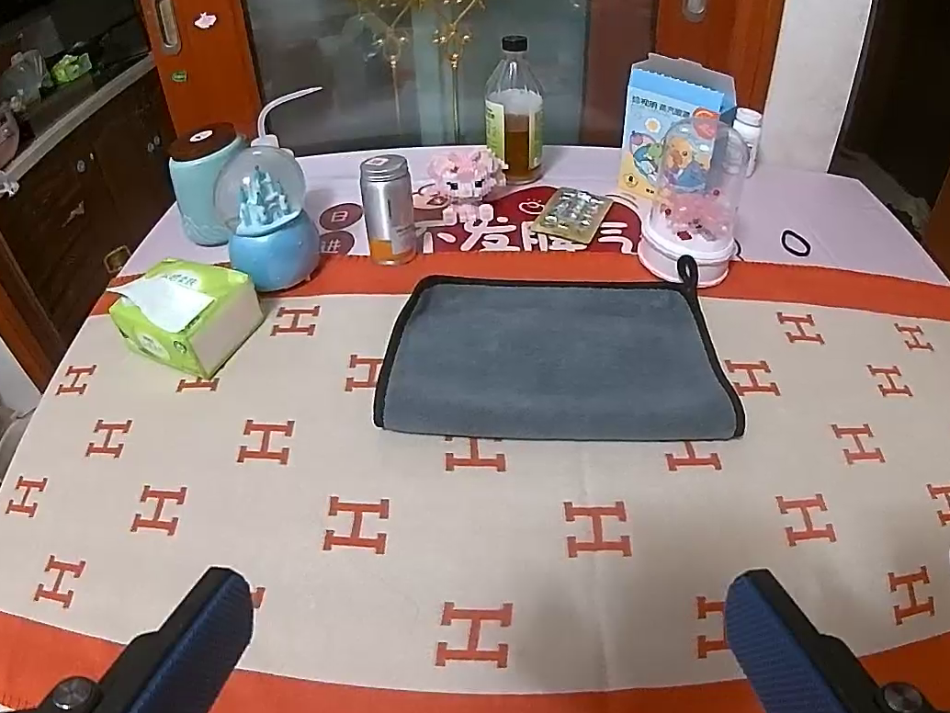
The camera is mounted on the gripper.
For the green tissue pack near [182, 315] to come early in a sideways sweep across the picture, which side should the sweep start on, right or left? Left.
Suppose the planner flips the frame vertically. Which side, left or right, holds the blue snow globe near [269, 222]? Left.
Sweeping your eyes left to right across the picture, which one do you see second, the green tissue pack near [182, 315] or the bottle near [513, 108]? The bottle.
Which would be the incorrect pick if the instruction was 'take the one on the left in this view', the blue snow globe near [269, 222] or the domed toy near [689, 210]? The domed toy.
